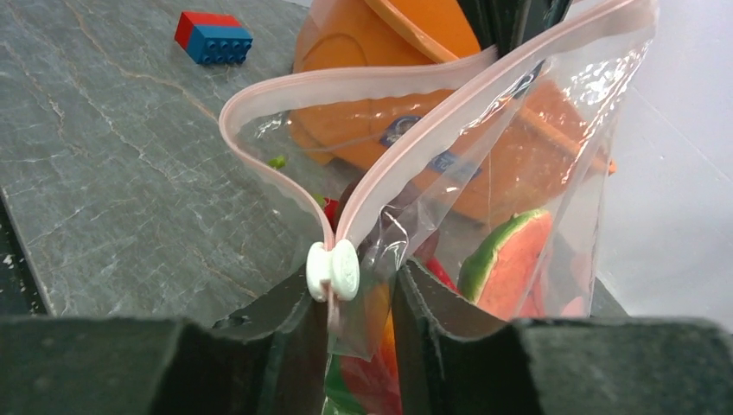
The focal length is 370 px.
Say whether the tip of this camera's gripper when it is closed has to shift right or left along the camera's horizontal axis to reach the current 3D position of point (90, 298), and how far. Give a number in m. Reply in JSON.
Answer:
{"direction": "left", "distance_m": 0.149}

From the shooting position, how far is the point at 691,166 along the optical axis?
1.896 feet

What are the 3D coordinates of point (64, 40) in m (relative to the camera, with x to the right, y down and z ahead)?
(-0.242, -0.136, 0.298)

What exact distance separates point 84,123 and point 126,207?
0.251ft

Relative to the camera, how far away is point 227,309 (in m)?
0.24

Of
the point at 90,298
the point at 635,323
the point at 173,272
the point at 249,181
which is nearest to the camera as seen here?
the point at 635,323

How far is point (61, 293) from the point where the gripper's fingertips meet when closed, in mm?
169

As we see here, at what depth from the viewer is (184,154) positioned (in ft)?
0.98

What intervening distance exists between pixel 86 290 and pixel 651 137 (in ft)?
2.47

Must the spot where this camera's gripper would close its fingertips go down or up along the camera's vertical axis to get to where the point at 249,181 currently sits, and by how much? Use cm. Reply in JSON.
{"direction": "up", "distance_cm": 4.0}

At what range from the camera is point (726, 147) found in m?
0.55

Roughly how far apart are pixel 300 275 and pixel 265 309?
2.6cm

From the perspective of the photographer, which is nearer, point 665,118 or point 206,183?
point 206,183

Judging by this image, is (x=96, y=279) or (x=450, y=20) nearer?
(x=96, y=279)

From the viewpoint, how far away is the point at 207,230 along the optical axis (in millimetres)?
270

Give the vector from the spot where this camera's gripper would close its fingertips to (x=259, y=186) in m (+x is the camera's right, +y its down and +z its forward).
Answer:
(-0.089, -0.036, 0.172)

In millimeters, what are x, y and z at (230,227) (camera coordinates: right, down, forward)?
(-102, 14, 282)

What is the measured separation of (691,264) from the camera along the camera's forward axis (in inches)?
23.59

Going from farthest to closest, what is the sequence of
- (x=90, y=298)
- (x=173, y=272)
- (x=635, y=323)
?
(x=173, y=272)
(x=90, y=298)
(x=635, y=323)

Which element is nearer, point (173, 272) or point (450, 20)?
point (173, 272)

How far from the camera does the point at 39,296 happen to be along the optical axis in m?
0.19

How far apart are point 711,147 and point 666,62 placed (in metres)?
0.15

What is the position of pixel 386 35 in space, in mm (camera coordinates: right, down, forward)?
(17, -132, 285)

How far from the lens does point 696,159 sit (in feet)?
1.88

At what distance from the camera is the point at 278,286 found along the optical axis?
9.9 cm

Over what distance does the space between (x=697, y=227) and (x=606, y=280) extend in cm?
15.8

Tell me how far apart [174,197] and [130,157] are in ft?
0.14
